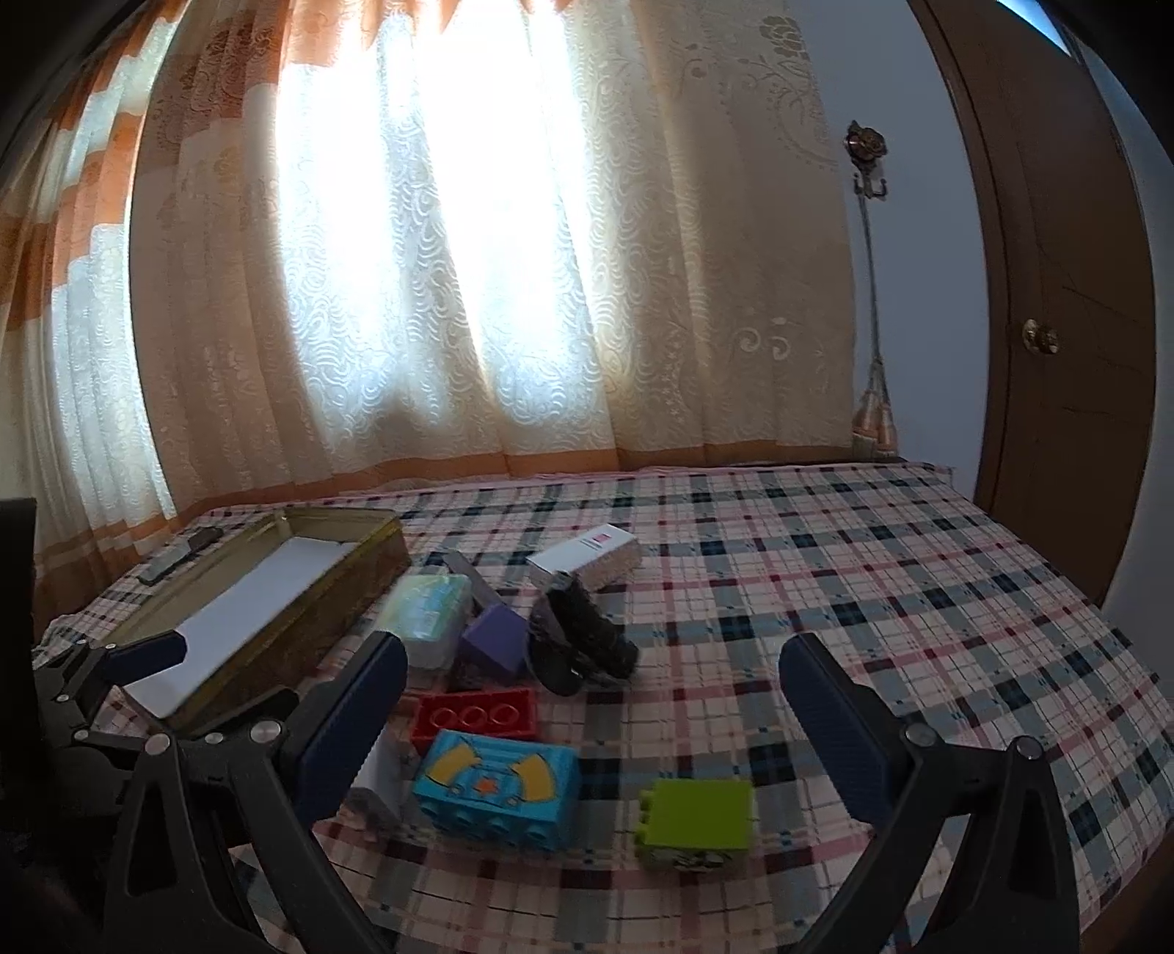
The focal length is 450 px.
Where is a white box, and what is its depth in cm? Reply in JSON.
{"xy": [588, 555], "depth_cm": 33.2}
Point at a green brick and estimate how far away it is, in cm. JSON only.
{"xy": [695, 810], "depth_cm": 13.7}
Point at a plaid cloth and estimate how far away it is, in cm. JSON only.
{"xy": [882, 585], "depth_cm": 28.9}
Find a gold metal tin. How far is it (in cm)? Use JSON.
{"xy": [315, 610], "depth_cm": 27.6}
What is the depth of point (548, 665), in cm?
24.0
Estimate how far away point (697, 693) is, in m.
0.23
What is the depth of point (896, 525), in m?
0.37
